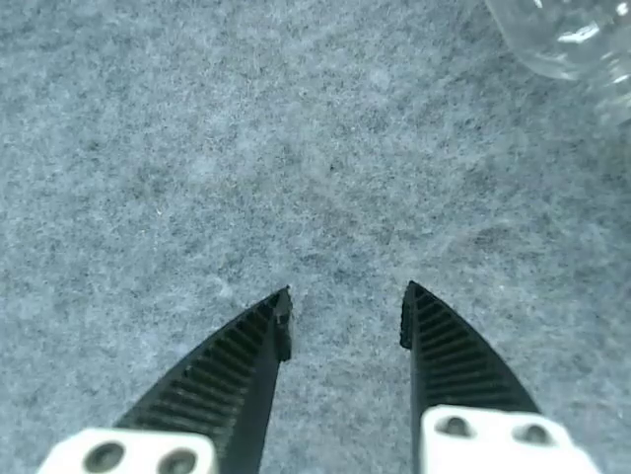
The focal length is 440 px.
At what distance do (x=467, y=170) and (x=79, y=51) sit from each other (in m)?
0.14

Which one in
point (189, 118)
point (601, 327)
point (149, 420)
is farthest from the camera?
point (189, 118)

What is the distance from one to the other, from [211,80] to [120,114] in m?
0.04

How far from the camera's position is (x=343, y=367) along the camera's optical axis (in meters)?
0.14

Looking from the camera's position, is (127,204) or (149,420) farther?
(127,204)

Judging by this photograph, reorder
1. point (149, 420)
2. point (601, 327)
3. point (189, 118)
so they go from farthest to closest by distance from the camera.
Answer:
1. point (189, 118)
2. point (601, 327)
3. point (149, 420)

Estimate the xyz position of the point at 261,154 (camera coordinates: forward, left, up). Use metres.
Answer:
(0.148, 0.018, 0.028)

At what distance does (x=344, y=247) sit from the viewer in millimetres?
143

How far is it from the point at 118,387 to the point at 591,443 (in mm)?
153

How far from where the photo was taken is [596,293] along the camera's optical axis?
130 millimetres

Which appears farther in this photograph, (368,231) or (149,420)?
(368,231)

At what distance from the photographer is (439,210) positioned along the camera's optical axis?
138mm

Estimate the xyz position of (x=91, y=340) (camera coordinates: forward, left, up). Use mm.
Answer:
(160, 80, -37)

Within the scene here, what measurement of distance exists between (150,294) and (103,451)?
8.9 centimetres

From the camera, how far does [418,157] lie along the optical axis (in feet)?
0.46

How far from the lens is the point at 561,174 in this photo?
0.432 feet

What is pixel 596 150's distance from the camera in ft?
0.43

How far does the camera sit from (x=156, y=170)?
15.5 cm

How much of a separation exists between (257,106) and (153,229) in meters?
0.06

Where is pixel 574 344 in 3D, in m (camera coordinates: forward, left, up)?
(0.131, -0.076, -0.031)

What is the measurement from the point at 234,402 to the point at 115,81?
125 millimetres

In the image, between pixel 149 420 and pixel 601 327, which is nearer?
pixel 149 420

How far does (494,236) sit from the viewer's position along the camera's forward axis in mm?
135
